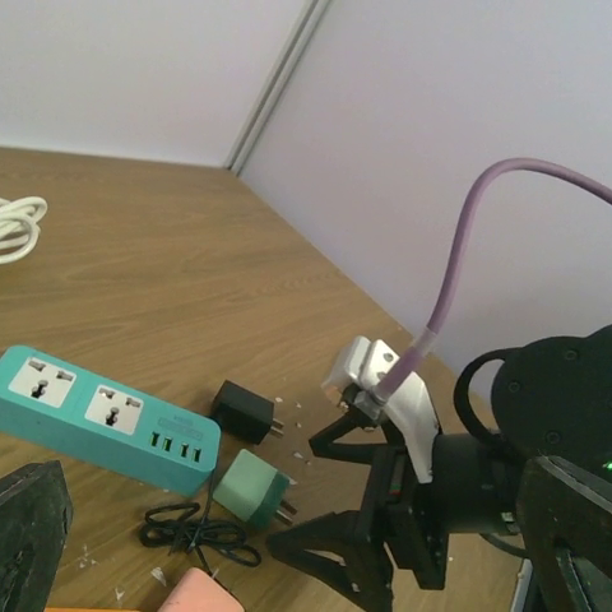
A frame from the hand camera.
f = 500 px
is the strip on the gripper's right side

nope

How much do the fingers need to go left or right to get in line with the plug? [cm] Use signs: + is left.

3.9

How far away from the viewer does the plug sit? [cm]

41.3

